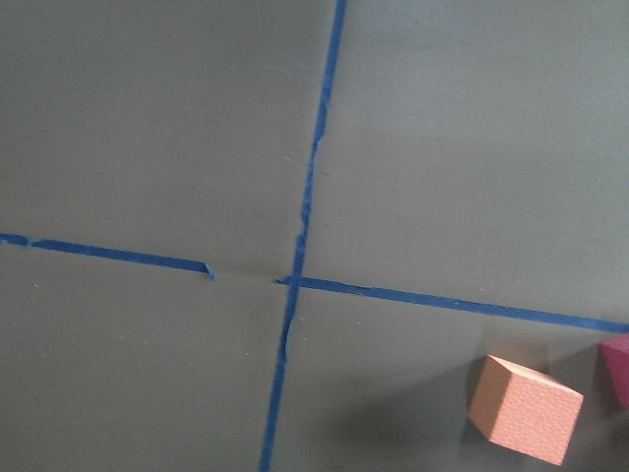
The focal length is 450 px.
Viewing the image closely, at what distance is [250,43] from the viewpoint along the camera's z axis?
0.445 m

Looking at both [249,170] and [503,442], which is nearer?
[503,442]

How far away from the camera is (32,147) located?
0.453 metres

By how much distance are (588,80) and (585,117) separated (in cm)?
3.6

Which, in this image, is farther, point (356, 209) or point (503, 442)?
point (356, 209)

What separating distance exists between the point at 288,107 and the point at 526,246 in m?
0.263

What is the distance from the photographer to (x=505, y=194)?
43.1 cm

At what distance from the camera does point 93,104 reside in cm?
45.1

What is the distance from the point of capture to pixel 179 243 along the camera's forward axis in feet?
1.456

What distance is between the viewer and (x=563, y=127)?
0.430 metres

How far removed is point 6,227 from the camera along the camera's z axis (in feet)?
1.483

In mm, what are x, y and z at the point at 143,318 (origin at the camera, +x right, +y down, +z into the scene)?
(-168, 82, 443)

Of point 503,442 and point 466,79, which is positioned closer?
point 503,442

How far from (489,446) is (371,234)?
227mm

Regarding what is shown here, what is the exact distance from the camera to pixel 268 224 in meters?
0.440

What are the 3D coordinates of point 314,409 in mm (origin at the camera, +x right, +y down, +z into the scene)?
(-1, 167, 434)

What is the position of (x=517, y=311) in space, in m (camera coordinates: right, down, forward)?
(0.190, 0.072, 0.428)

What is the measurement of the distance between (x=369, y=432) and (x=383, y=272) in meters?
0.151

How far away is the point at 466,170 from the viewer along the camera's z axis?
433 mm

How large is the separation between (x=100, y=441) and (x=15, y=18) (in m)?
0.431

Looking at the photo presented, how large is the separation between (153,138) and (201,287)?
154 mm
